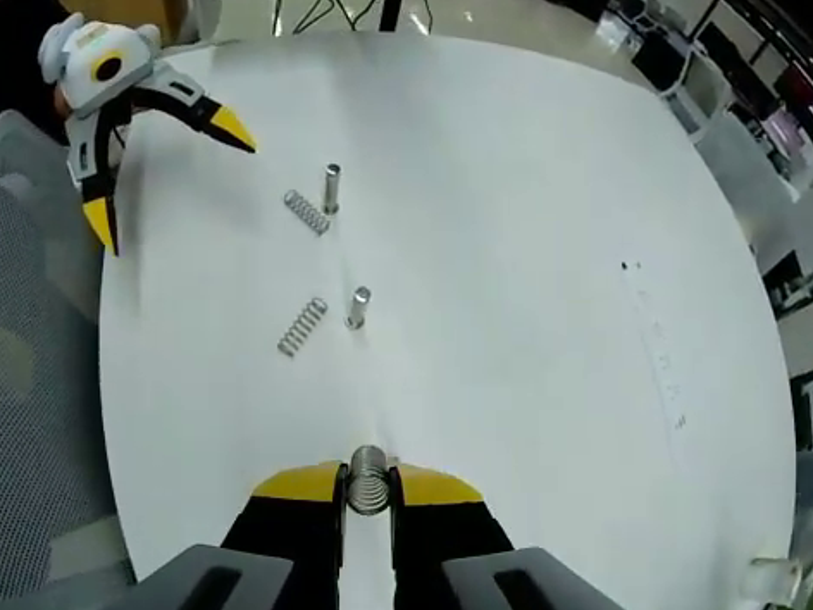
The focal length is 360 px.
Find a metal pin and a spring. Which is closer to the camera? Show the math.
Metal pin: pixel (359, 304), depth ≈ 25.8 cm
Spring: pixel (314, 312), depth ≈ 30.1 cm
Compare the depths: 25.8 < 30.1
Closer to the camera: metal pin
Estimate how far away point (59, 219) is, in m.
0.259
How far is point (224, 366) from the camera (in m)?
0.277
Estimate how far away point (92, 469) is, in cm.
23.9
